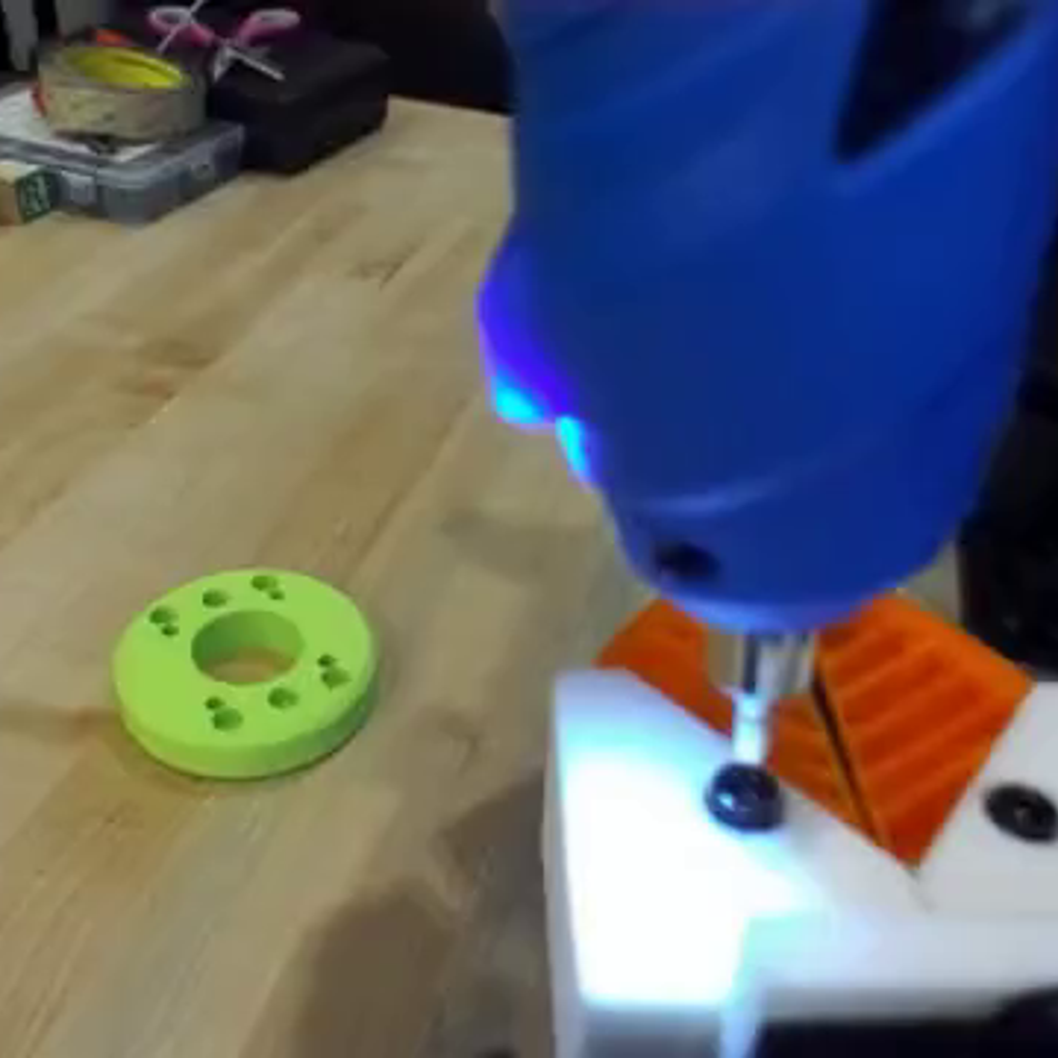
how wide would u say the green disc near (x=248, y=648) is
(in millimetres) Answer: 86
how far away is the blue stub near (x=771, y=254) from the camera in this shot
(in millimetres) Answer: 72
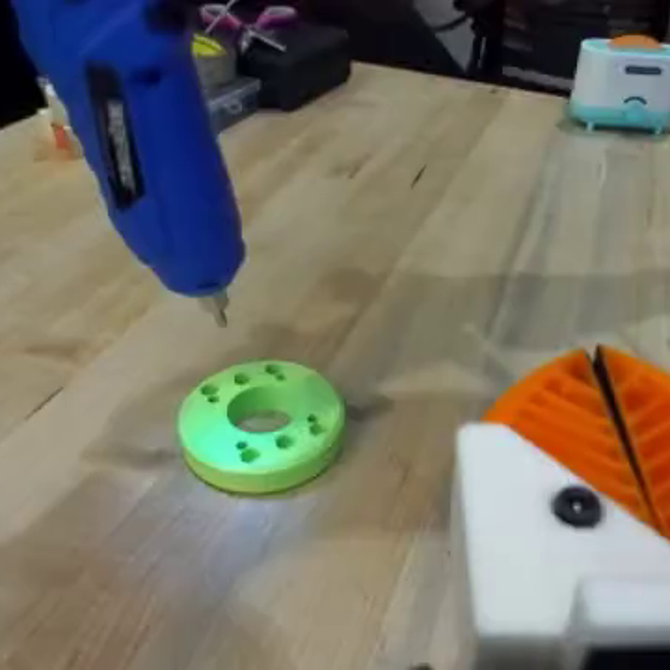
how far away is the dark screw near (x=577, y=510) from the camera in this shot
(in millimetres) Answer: 120
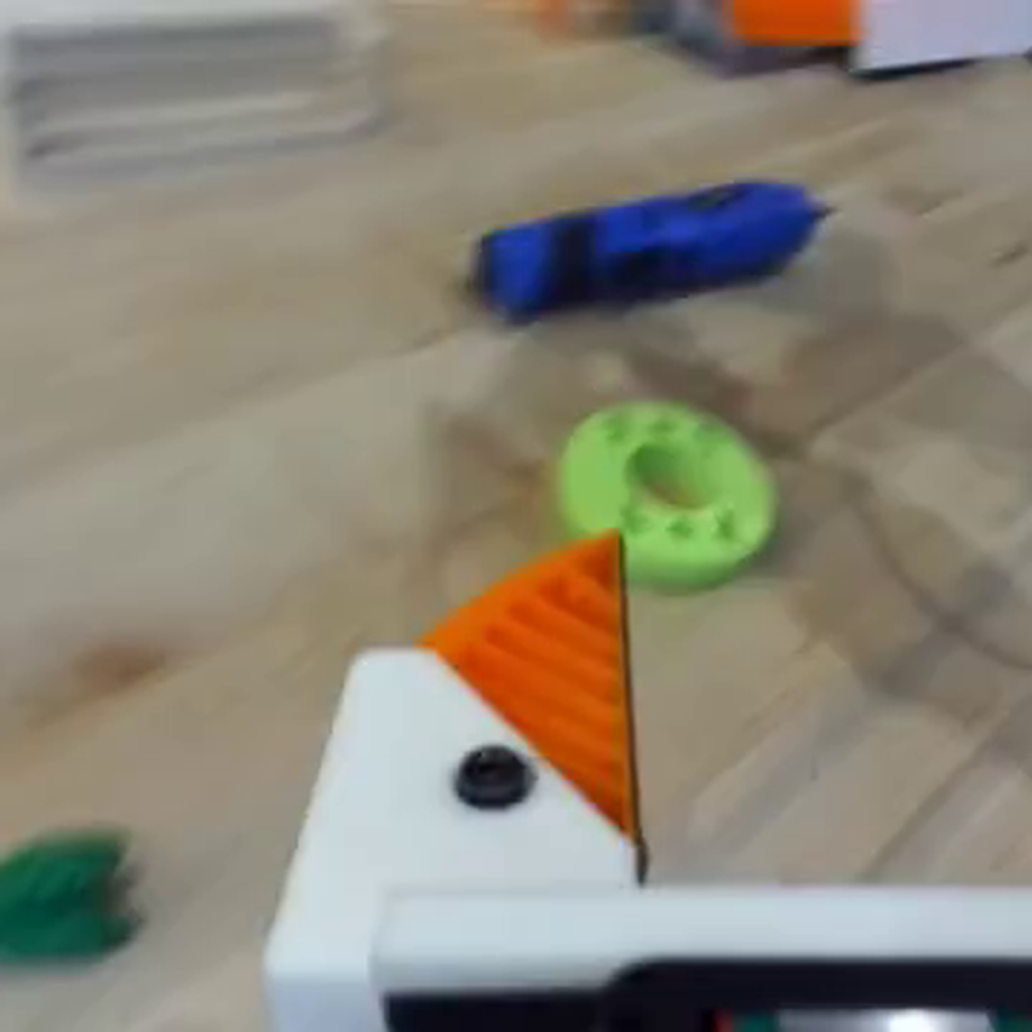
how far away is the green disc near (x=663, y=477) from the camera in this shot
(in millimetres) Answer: 439
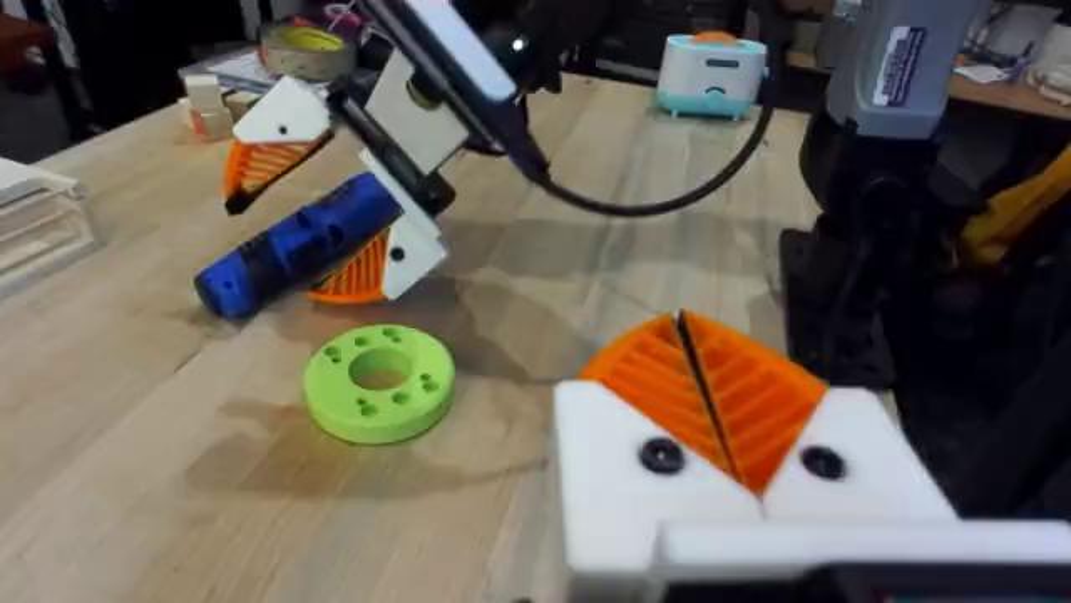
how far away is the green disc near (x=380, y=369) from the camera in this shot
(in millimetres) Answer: 388
